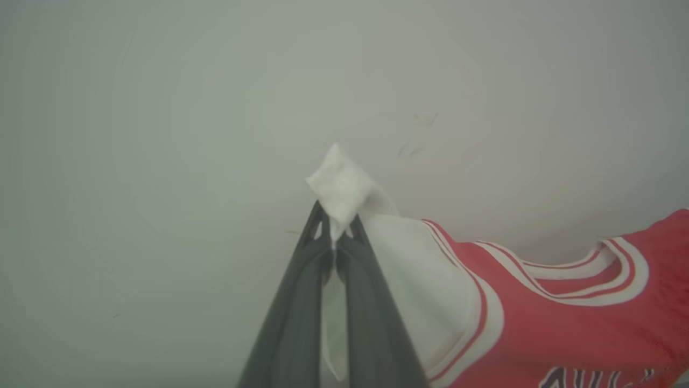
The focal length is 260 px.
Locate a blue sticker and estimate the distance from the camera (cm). I can't answer that: there isn't a blue sticker in the photo.
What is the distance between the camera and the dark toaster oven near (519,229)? I don't see a dark toaster oven.
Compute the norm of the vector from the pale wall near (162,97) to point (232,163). 8.1 centimetres.
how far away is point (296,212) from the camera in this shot 26.7 centimetres.
